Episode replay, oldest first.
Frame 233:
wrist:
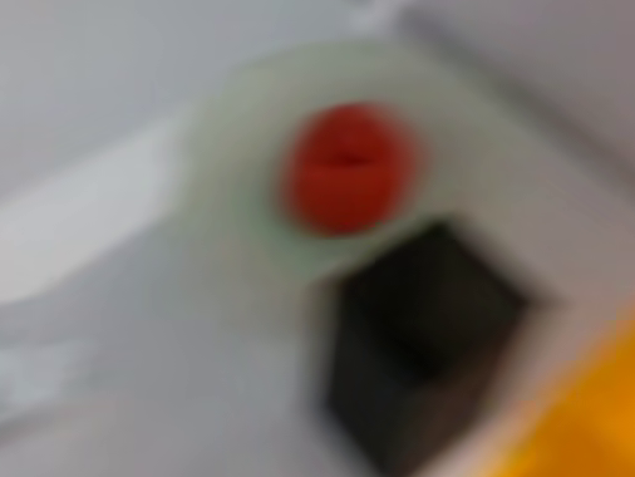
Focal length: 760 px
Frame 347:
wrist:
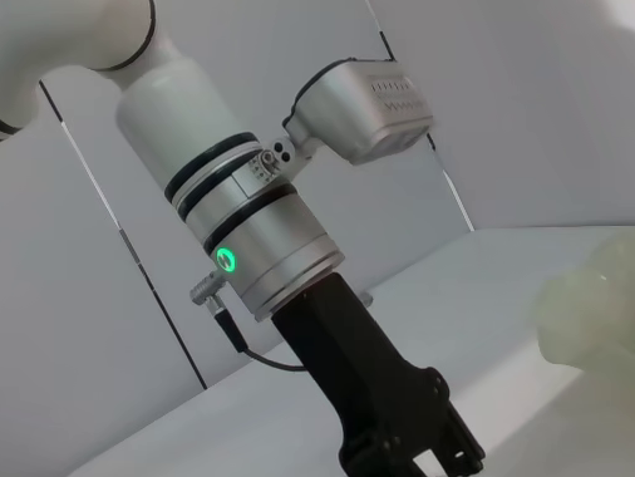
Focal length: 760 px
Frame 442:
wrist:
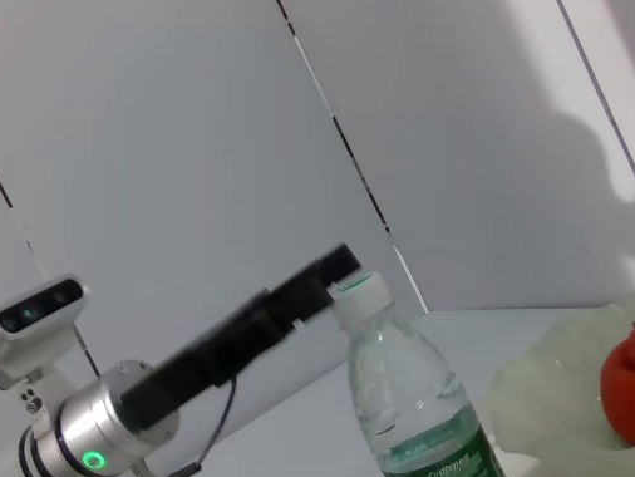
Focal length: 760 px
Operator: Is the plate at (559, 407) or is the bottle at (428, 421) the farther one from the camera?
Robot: The more distant is the plate.
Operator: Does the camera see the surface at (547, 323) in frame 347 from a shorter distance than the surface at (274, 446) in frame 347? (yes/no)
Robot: Yes
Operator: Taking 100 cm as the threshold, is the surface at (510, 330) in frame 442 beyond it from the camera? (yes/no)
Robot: No
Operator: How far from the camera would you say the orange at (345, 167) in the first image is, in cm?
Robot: The orange at (345, 167) in the first image sits about 47.4 cm away.
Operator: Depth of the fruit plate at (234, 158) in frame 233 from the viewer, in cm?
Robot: Estimated at 51.4 cm.
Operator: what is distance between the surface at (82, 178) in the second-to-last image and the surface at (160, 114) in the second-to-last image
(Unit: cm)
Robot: I get 52.5 cm.
